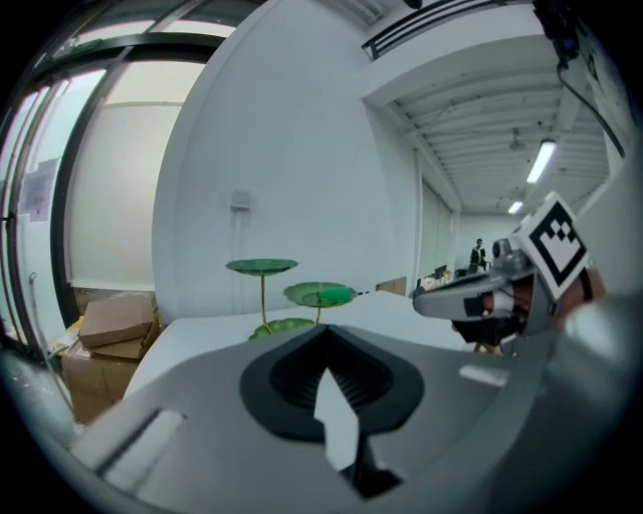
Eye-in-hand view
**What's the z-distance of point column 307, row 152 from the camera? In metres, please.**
I'd say 0.806 metres.

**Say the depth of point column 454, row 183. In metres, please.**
2.772 metres from the camera.

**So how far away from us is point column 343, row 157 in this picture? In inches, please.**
About 38.1 inches from the camera.

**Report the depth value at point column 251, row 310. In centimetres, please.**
Roughly 69.3 centimetres.

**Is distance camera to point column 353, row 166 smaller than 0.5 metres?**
no

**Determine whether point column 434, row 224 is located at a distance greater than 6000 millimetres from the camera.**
no

